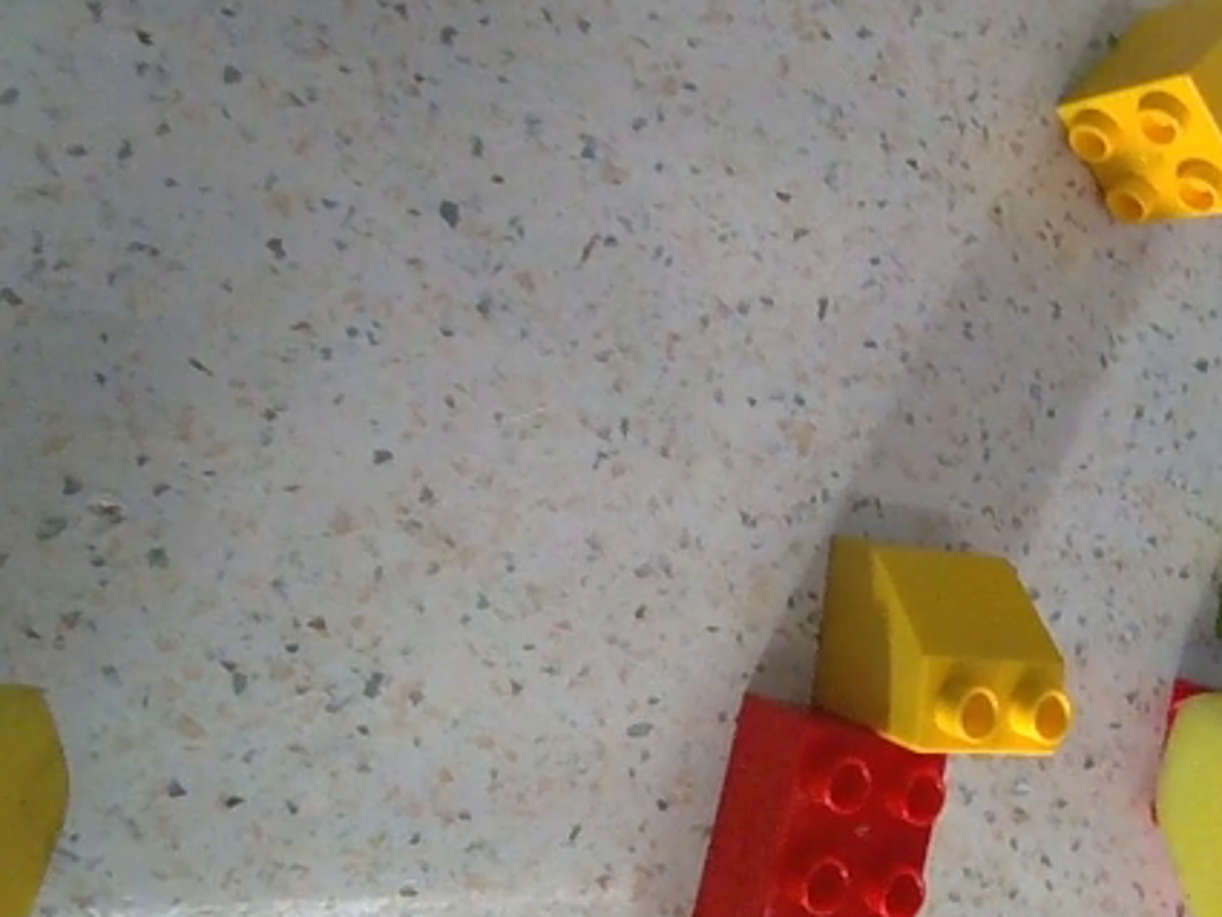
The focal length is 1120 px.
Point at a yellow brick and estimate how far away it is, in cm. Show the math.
Position in the image: (941, 656)
Endpoints: (823, 636), (1062, 668)
Size in pixels = √((1062 − 823)² + (668 − 636)²) = 241 px
True size ≈ 4.0 cm
Depth = focal length × true size ÷ size in pixels = 1120 × 4.0 ÷ 241 = 18.6 cm
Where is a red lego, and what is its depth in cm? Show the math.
Position in the image: (812, 883)
Endpoints: (707, 848), (922, 899)
Size in pixels = √((922 − 707)² + (899 − 848)²) = 221 px
True size ≈ 3.7 cm
Depth = focal length × true size ÷ size in pixels = 1120 × 3.7 ÷ 221 = 18.8 cm
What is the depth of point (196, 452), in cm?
16.3
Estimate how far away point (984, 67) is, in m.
0.226
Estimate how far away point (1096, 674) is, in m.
0.235
